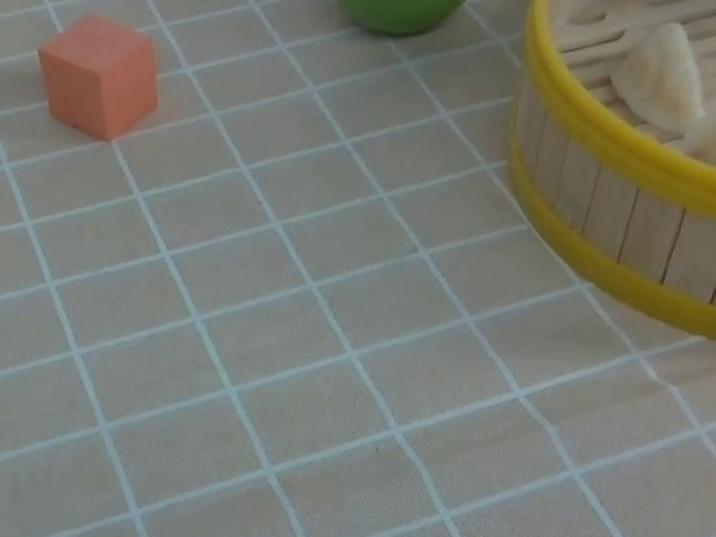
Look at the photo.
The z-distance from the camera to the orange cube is 50.0 centimetres.
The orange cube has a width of 4.9 centimetres.
